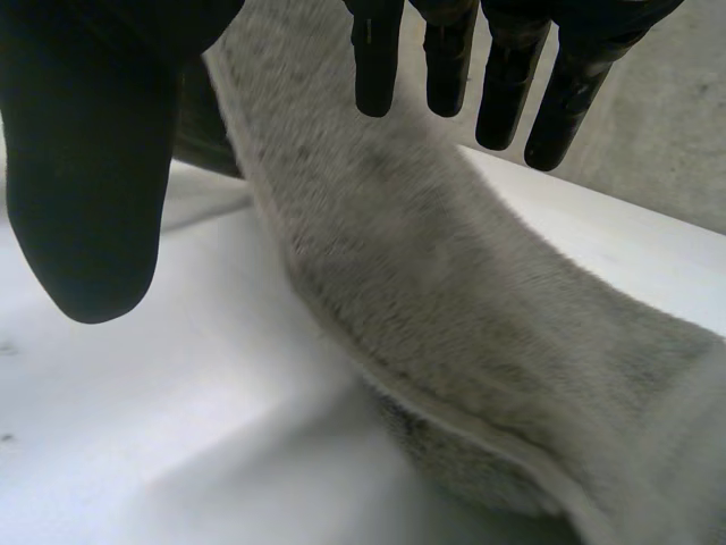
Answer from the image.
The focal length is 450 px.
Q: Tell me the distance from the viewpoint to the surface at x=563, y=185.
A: 0.633 m.
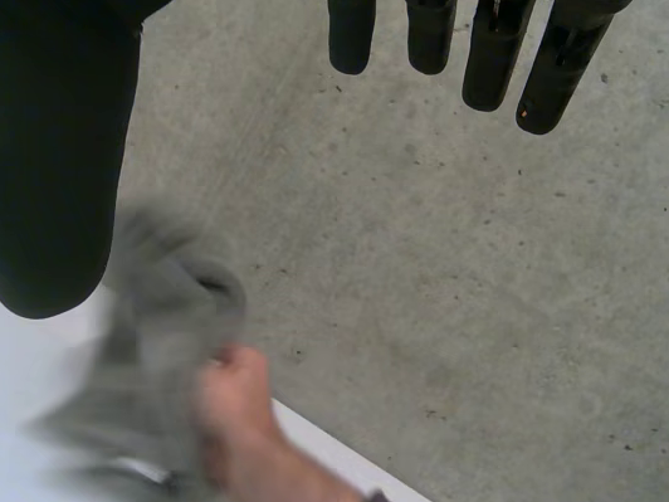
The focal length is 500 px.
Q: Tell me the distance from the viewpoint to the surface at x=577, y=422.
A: 0.653 m.
